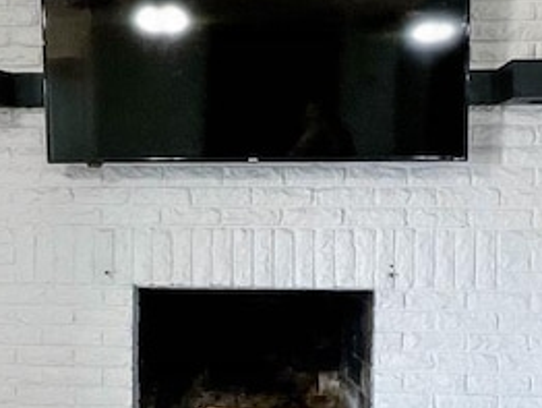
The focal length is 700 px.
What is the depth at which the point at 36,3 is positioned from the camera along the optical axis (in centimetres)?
250

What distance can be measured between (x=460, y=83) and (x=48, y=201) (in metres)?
1.42

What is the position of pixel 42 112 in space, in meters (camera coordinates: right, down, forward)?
(-0.78, -0.30, 2.46)

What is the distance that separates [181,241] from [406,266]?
77cm

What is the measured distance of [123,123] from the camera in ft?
7.46

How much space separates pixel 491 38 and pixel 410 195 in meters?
0.58

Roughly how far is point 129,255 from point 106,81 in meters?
0.58

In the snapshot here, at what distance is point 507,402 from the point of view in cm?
231

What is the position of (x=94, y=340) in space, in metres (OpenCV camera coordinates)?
(-0.62, 0.48, 2.43)

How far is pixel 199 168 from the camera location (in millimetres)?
2426

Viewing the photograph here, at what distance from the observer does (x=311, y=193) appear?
2.39 meters

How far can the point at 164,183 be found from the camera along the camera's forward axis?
2427 mm

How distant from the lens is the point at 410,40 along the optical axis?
2.21 meters

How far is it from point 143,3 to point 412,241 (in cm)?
115

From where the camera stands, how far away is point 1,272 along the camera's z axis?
2.46m

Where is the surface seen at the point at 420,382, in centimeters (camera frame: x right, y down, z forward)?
(51, 61, 233)

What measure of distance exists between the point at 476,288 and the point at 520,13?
917 mm

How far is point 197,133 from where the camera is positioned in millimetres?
2255
